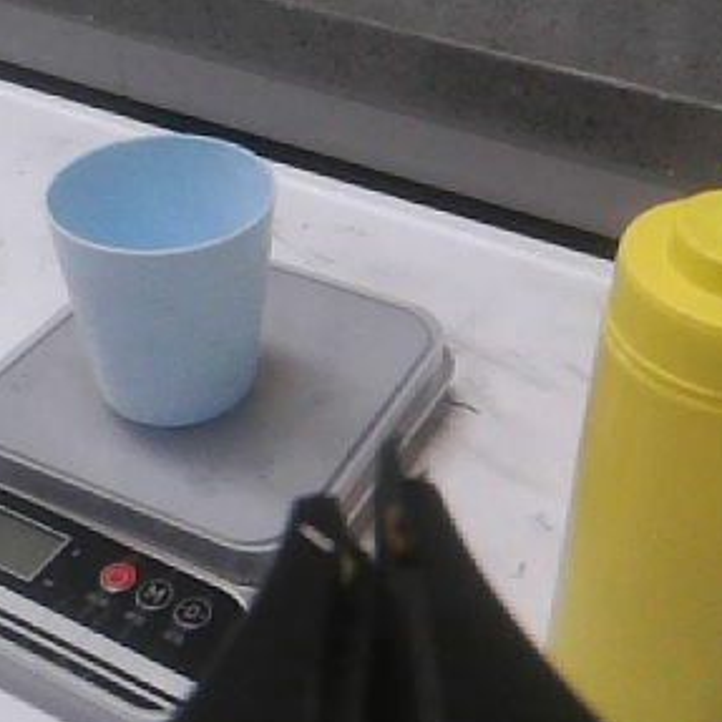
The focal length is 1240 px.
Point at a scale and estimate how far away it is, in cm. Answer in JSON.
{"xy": [71, 552], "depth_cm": 40.4}
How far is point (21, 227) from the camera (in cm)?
60.6
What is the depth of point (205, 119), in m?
0.685
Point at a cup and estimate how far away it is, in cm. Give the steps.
Location: (162, 215)
Edge pixels: (149, 138), (205, 419)
Span in pixels = sqrt((205 - 149)^2 + (419 - 138)^2) = 287 px
True span: about 10.0 cm
Depth = focal length * true span / span in pixels = 1240 * 10.0 / 287 = 43.2 cm
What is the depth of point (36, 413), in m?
0.437
